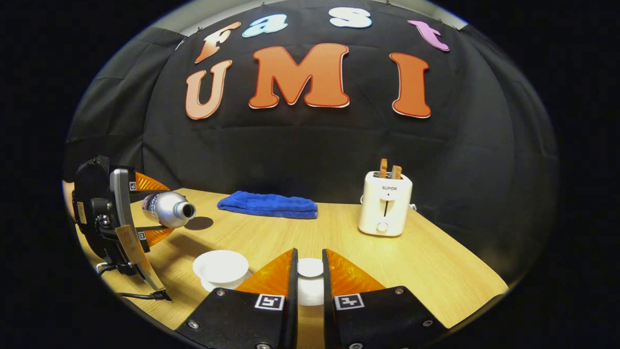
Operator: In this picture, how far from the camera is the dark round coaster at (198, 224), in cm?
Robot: 41.9
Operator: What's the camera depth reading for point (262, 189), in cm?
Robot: 70.4
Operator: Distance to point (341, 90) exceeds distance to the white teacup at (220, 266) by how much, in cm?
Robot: 33.6
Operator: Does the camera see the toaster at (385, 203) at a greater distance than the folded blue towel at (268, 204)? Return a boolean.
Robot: false
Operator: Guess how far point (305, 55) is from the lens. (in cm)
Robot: 49.2
